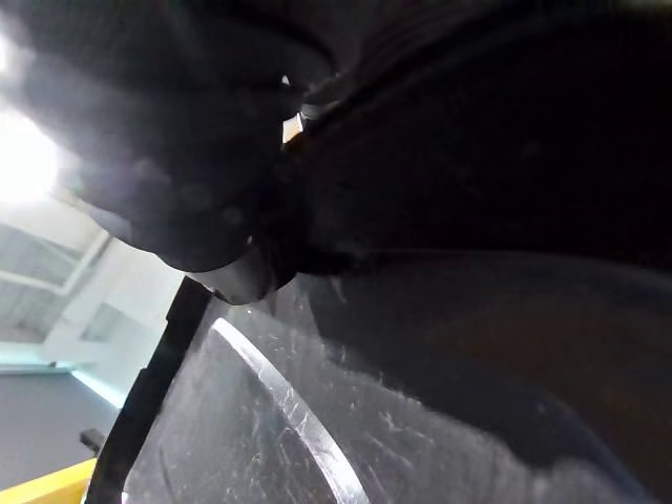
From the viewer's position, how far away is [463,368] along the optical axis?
0.226ft

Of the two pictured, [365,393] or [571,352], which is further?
[365,393]

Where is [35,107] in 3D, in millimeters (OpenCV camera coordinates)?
(-39, -21, 42)

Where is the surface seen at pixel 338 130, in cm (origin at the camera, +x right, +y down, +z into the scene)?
(0.3, -3.7, 8.8)

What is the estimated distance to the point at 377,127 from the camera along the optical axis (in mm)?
83

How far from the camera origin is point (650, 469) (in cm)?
6.9

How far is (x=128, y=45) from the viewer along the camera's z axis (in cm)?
3.9

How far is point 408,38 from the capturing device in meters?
0.069

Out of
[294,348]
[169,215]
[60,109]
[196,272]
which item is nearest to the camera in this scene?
[60,109]

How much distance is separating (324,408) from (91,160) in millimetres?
81

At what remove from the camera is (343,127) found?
0.087 m

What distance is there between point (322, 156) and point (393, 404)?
0.069 meters

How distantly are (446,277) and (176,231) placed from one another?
2.50 inches

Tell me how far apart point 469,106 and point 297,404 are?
0.310 feet

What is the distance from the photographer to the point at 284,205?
9.6cm

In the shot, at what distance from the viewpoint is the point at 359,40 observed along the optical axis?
0.063 metres

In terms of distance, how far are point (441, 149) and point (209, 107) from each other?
0.182ft

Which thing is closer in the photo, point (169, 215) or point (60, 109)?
point (60, 109)

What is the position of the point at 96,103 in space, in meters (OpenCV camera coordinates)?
(-0.030, -0.021, 0.041)

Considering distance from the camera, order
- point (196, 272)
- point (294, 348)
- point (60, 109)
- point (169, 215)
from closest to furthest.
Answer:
point (60, 109), point (169, 215), point (196, 272), point (294, 348)

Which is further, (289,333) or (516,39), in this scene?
(289,333)

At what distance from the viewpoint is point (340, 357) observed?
0.095 m

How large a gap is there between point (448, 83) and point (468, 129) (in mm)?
11
